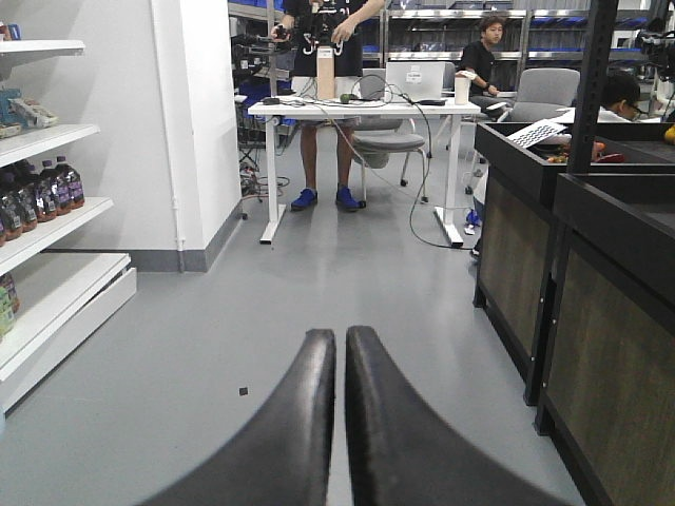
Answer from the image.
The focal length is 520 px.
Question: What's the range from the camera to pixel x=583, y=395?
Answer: 121.3 centimetres

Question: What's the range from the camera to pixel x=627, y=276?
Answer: 101.7 centimetres

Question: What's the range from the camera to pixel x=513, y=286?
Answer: 175.9 centimetres

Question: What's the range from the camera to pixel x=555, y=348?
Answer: 137.4 centimetres

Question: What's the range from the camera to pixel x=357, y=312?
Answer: 216.2 centimetres

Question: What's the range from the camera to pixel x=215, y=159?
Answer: 273.2 centimetres

